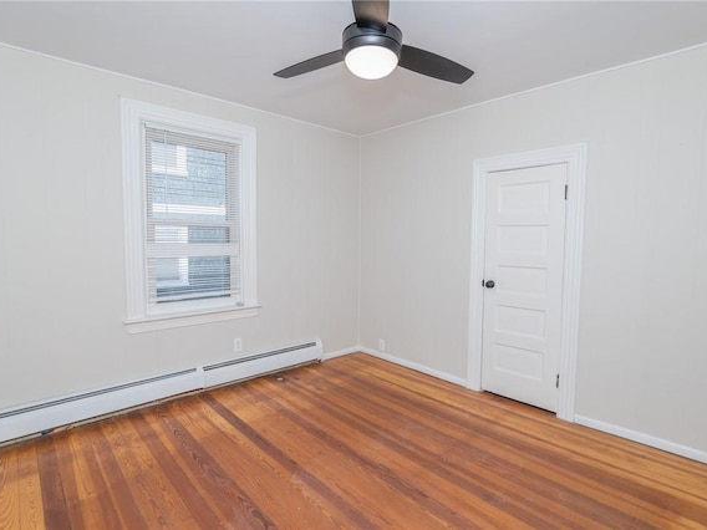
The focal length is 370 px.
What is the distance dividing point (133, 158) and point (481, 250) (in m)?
2.99

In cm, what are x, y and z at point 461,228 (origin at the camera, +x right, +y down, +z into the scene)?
(103, -35, 346)

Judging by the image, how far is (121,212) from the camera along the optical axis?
288 centimetres

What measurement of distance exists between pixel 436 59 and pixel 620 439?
110 inches

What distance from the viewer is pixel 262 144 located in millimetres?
3604

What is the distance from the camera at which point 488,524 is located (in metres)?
1.78

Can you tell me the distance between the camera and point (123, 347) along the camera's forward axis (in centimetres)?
293

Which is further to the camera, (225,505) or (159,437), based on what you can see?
(159,437)

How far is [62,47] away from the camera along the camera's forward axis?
7.96 feet

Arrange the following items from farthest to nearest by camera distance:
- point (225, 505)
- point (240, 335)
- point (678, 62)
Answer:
point (240, 335)
point (678, 62)
point (225, 505)

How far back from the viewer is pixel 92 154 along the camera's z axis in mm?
2735

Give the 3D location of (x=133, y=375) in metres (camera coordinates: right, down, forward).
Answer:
(-1.76, 0.89, 2.98)

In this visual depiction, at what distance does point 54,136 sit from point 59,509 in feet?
7.62

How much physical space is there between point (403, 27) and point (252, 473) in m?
2.74

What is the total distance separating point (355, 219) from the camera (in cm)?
444

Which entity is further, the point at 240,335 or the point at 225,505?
the point at 240,335

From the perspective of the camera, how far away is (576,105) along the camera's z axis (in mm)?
2701

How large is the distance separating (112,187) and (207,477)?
7.17 feet

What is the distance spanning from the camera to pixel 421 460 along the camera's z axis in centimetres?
231

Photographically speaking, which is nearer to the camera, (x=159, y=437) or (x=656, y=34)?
(x=656, y=34)

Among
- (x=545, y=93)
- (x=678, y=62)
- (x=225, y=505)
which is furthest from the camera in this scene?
(x=545, y=93)

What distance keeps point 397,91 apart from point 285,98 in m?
0.99

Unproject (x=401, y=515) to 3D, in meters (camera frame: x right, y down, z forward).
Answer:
(0.24, 1.27, 1.85)
